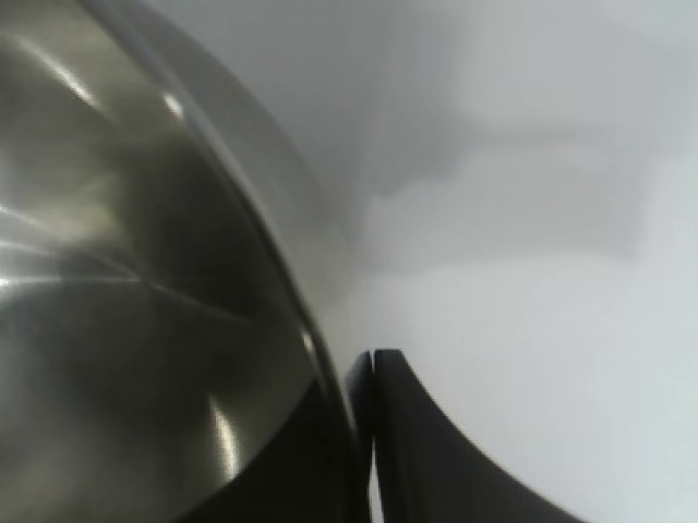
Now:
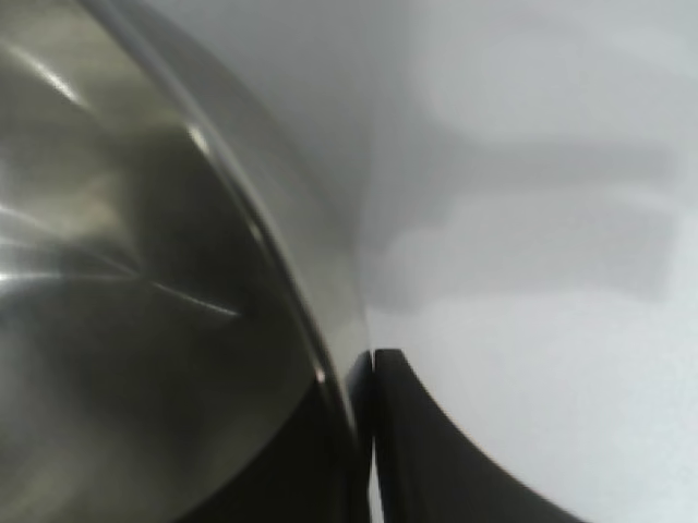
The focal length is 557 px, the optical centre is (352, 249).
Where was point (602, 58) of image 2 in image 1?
[537, 67]
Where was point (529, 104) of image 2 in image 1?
[477, 103]
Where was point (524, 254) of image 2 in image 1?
[471, 231]
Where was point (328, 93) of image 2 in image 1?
[313, 88]
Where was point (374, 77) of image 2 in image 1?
[352, 77]
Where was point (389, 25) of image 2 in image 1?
[366, 34]
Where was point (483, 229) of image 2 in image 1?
[438, 208]
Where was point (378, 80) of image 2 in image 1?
[355, 79]
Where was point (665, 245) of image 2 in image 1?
[586, 226]
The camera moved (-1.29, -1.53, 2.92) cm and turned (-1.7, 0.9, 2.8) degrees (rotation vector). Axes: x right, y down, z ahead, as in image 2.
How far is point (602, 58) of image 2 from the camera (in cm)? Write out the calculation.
Same point in image 1: (537, 67)
Lens distortion: small
Without the rotation = (537, 67) rotated by (1.7, -0.9, -2.8) degrees = (520, 41)
Shift in x = 520 - 602 = -82 px
Pixels from centre = 520 - 352 = 168 px
Depth = (focal length · move right - pixels from centre · move ahead) / shift = (557 · (-1.29) - 168 · 2.92) / (-82) = (-718.53 - 490.56) / (-82) = -1209.09 / (-82) = 14.7 cm
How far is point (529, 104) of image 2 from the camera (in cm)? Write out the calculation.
Same point in image 1: (477, 103)
Lens distortion: small
Without the rotation = (477, 103) rotated by (1.7, -0.9, -2.8) degrees = (461, 80)
Shift in x = 461 - 529 = -68 px
Pixels from centre = 461 - 352 = 109 px
Depth = (focal length · move right - pixels from centre · move ahead) / shift = (557 · (-1.29) - 109 · 2.92) / (-68) = (-718.53 - 318.28) / (-68) = -1036.81 / (-68) = 15.2 cm
